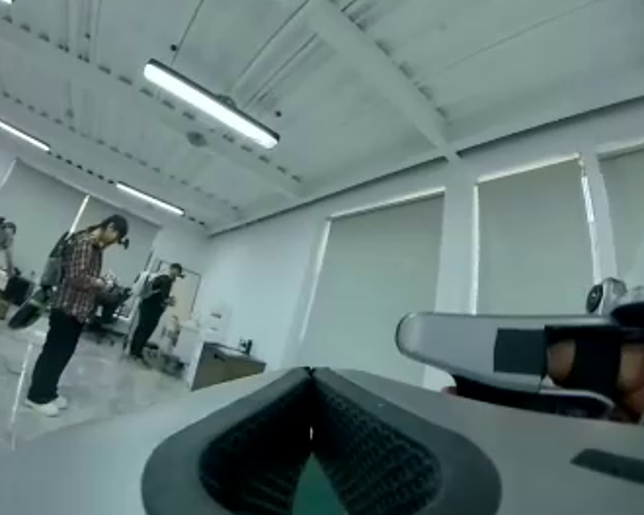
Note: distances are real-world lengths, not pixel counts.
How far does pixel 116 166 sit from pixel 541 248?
16.972ft

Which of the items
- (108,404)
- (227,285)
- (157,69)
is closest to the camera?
(157,69)

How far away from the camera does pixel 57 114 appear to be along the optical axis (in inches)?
114.26

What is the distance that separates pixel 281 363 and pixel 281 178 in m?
2.124

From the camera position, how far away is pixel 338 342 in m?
2.799

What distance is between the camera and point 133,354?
414.3 centimetres

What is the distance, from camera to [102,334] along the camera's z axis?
4.529m

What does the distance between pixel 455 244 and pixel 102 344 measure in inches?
208.20

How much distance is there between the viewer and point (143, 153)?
3658 millimetres

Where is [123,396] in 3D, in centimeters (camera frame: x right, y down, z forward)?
(-200.0, 148.3, 256.4)

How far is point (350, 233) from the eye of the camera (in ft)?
10.400

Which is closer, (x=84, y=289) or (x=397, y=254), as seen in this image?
(x=84, y=289)

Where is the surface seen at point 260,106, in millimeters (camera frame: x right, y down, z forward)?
(-544, -1346, 2381)

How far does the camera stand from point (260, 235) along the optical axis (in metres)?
4.352

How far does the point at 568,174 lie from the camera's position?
167.9 cm

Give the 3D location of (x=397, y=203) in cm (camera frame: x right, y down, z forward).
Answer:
(73.6, -51.7, 280.1)

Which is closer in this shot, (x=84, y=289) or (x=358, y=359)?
(x=84, y=289)

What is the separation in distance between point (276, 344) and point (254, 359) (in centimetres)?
30.6

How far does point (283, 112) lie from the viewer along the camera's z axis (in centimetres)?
241.0

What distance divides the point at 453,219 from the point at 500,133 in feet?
2.422

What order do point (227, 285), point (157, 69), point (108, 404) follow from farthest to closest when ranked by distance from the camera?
point (227, 285)
point (108, 404)
point (157, 69)

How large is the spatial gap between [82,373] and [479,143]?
4.471m

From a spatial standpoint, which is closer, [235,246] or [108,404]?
[108,404]
